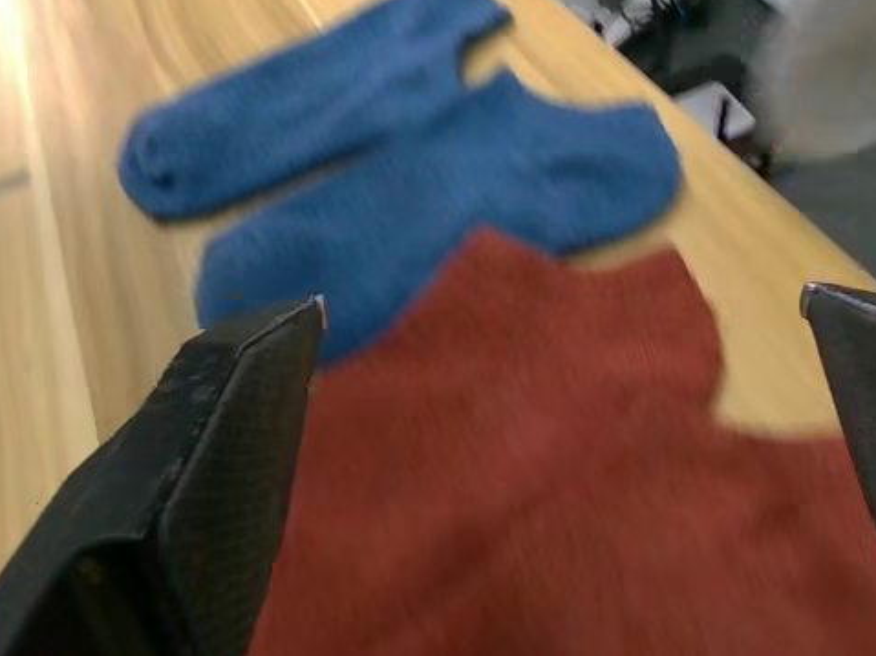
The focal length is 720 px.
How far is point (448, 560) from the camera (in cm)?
17.4
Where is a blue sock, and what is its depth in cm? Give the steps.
Position in the image: (350, 86)
Opposite edges: (126, 191), (508, 11)
Apparent size = √((508 - 126)² + (191 - 11)²) = 422 px
Physical size ≈ 17.4 cm
Distance from the camera = focal length · physical size / apparent size = 720 · 17.4 / 422 = 29.7 cm
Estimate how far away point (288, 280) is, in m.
0.23
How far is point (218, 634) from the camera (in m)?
0.07
